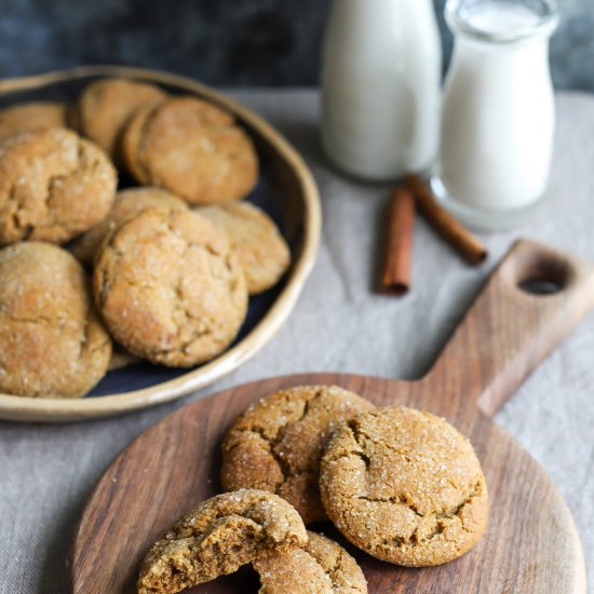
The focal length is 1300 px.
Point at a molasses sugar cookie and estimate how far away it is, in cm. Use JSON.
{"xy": [404, 487], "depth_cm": 55.9}
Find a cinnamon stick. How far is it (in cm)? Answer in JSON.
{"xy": [399, 243], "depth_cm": 72.9}
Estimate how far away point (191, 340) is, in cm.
64.1
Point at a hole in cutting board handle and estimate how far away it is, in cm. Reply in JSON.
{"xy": [542, 274], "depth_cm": 70.0}
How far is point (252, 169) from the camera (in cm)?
74.4
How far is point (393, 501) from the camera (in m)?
0.558
